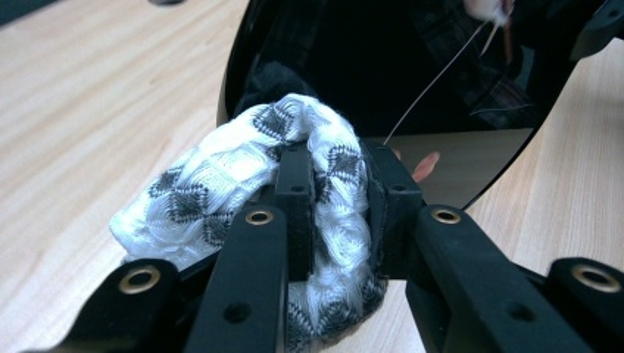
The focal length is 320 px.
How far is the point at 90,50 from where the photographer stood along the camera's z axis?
0.316 metres

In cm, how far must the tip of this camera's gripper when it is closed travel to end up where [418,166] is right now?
7.6

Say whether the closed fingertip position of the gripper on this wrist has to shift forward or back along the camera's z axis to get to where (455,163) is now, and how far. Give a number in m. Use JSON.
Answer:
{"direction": "forward", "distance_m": 0.065}

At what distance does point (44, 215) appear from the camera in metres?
0.219

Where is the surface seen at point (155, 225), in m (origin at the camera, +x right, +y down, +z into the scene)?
(-0.044, 0.014, 0.090)

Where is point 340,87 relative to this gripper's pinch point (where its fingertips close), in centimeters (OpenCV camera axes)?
(0.1, -3.7, 1.3)

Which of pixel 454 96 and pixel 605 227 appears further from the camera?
pixel 605 227

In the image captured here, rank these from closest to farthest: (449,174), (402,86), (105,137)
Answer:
1. (402,86)
2. (449,174)
3. (105,137)

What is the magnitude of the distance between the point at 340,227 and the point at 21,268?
223 millimetres

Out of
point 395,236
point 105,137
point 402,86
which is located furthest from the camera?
point 105,137

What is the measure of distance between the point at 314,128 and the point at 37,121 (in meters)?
0.283

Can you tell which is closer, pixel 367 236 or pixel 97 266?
pixel 367 236

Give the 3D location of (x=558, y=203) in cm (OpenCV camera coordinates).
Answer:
(19.6, 2.1, 25.1)

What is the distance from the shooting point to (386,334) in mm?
191

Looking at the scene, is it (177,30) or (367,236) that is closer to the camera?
(367,236)

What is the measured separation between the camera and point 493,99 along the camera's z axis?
0.157m

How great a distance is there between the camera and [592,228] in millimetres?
241

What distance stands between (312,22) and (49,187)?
0.237m

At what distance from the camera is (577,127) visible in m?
0.300

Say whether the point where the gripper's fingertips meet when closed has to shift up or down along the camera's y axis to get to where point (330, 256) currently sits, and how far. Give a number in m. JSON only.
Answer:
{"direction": "down", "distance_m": 0.020}

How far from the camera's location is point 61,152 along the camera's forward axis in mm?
248

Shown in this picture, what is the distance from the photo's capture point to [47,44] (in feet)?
1.039

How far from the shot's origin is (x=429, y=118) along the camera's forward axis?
0.156m

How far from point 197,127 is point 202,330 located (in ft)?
0.806

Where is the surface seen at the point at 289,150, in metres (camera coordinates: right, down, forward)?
(-0.007, -0.008, 0.099)

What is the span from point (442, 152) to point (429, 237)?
0.112 metres

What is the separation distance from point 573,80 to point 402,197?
1.249 ft
